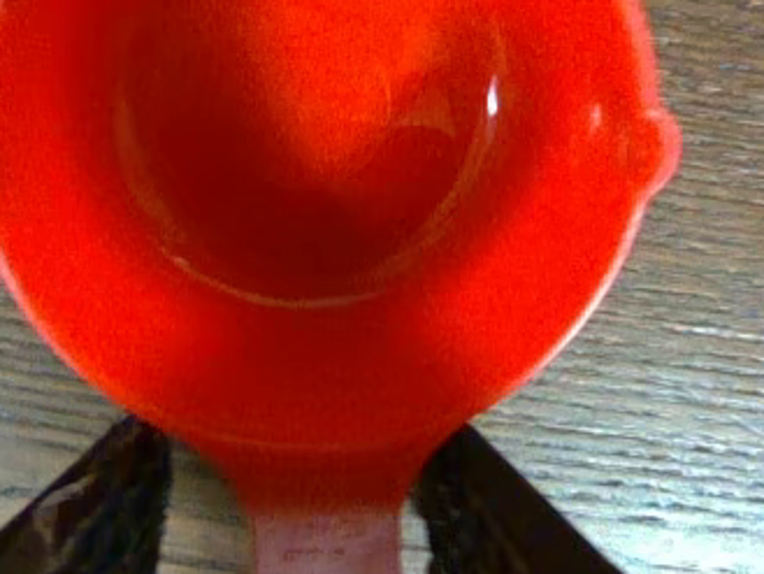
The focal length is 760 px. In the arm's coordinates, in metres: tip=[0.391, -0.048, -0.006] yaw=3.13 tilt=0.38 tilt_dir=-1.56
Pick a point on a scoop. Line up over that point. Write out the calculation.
Scoop: pixel (314, 154)
Spot straight below the gripper: (305, 458)
Gap right in the image ≈ 0.001 m
Gap up in the image ≈ 0.039 m
Image right, in the arm's axes = (cos(yaw), sin(yaw)) = (cos(3.13), sin(3.13)) = (-1.000, 0.012)
Image up, in the arm's axes = (-sin(yaw), cos(yaw)) = (-0.012, -1.000)
Move = gap right × image right + gap up × image up = 0.001 × (-1.000, 0.012) + 0.039 × (-0.012, -1.000) = (-0.001, -0.039) m
Goal = tip + move = (0.391, -0.048) + (-0.001, -0.039) = (0.390, -0.087) m
Distance to move = √((-0.001)² + (-0.039)²) = 0.039 m
Lined up already (within 0.02 m)? 0.039 ≥ 0.02, so no
